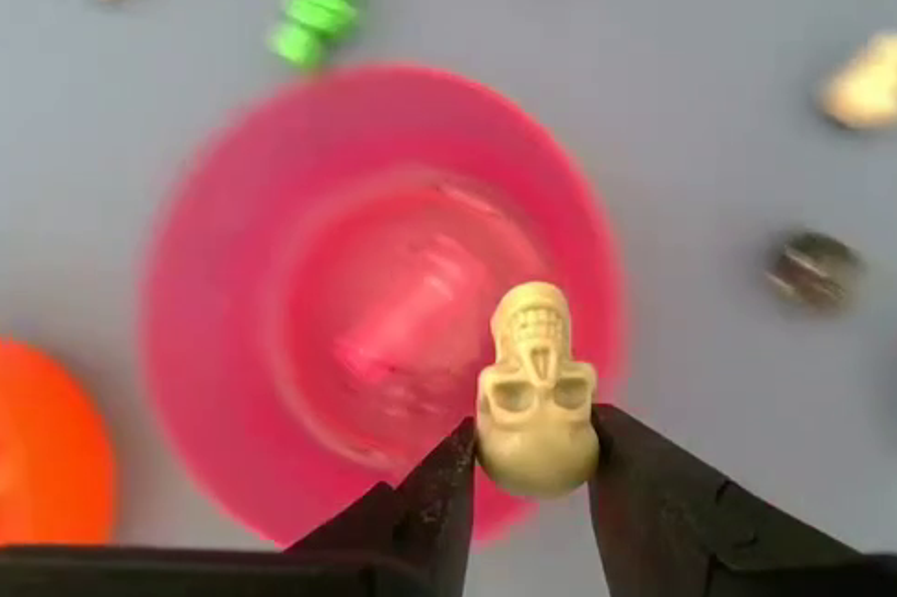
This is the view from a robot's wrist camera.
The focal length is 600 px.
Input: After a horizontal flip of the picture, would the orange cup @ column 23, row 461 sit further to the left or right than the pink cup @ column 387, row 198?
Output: Right.
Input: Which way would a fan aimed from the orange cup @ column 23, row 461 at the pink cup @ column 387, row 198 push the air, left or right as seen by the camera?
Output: Right.
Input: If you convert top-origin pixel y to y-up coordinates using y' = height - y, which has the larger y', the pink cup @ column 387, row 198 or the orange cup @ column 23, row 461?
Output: The pink cup.
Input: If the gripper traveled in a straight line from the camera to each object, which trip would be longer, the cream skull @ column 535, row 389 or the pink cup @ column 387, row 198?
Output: The pink cup.
